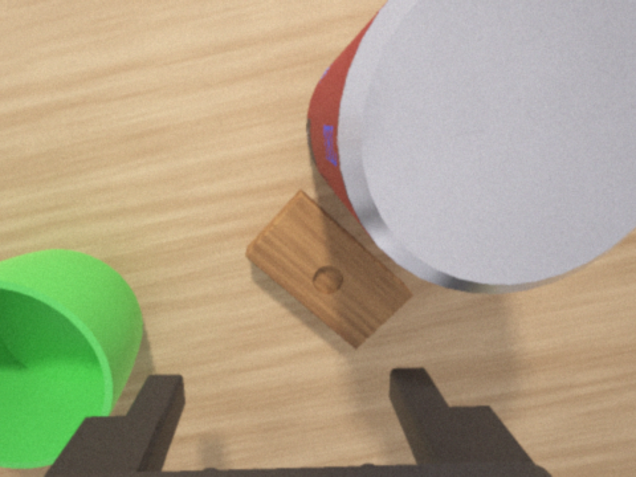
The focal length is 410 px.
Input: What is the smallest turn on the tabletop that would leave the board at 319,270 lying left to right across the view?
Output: Around 44°
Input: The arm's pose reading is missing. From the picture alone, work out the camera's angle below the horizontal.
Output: Around 73°
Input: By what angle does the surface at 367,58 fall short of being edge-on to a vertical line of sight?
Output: Around 45°
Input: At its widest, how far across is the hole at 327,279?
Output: Around 14 millimetres
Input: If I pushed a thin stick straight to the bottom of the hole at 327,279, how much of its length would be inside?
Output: Around 4 millimetres
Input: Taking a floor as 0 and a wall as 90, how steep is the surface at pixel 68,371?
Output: Around 0°
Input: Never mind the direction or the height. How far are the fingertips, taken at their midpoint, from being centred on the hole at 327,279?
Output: Around 33 millimetres
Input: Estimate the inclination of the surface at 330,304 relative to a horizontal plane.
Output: Around 0°
